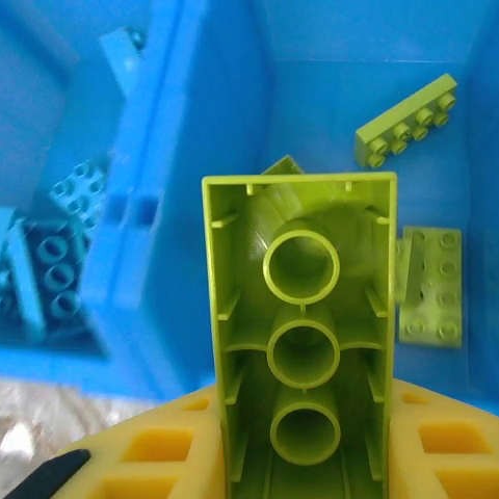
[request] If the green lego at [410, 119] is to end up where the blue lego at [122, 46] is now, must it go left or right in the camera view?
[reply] Left
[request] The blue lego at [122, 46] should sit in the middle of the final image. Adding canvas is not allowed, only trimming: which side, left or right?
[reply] Right
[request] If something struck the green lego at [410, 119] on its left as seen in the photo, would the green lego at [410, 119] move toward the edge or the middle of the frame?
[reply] The edge
